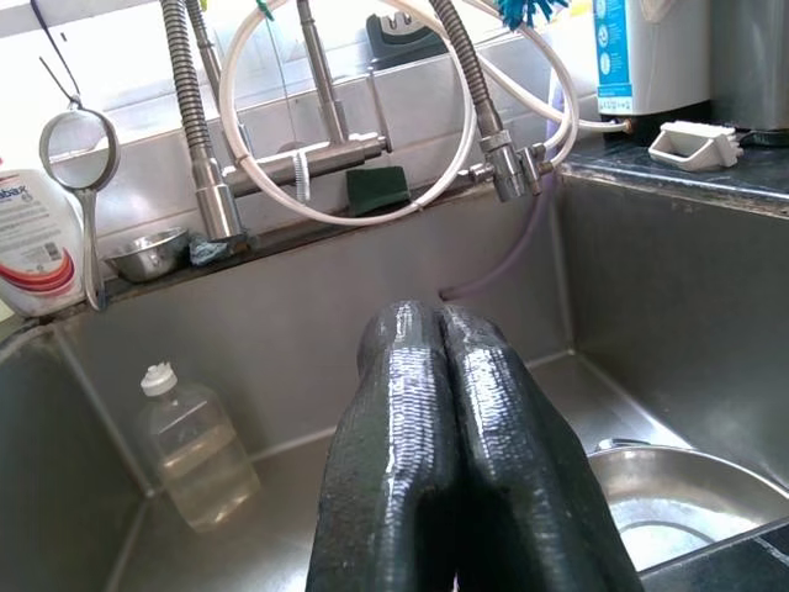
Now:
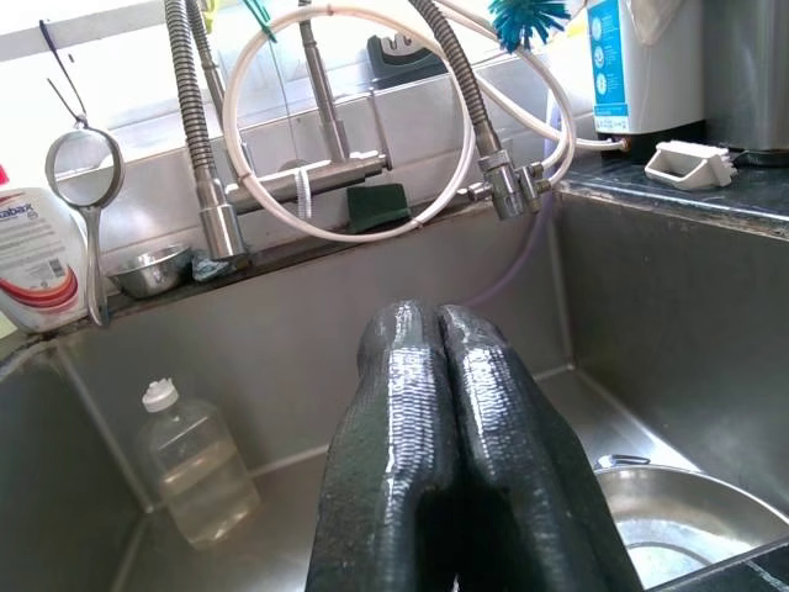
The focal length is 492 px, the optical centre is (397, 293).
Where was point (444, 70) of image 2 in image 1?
[445, 50]
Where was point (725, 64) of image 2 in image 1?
[733, 42]
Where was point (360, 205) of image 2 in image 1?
[359, 187]
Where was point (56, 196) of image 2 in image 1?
[50, 178]
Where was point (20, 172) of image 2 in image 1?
[13, 153]
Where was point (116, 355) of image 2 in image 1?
[114, 340]
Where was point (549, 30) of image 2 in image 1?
[553, 6]
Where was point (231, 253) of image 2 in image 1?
[228, 234]
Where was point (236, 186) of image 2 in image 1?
[233, 169]
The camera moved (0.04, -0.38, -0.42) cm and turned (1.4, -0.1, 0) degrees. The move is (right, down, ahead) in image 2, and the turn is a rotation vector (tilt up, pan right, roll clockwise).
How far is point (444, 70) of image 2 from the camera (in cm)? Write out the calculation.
Same point in image 1: (445, 50)
Lens distortion: small
Without the rotation = (445, 50) rotated by (-1.4, 0.1, 0) degrees = (445, 65)
Shift in y = 65 − 70 = -5 px, too small to triangulate
Estimated depth ≈ 54.7 cm
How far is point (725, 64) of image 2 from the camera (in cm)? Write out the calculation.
Same point in image 1: (733, 42)
Lens distortion: small
Without the rotation = (733, 42) rotated by (-1.4, 0.1, 0) degrees = (730, 57)
Shift in y = 57 − 64 = -7 px, too small to triangulate
Estimated depth ≈ 38.8 cm
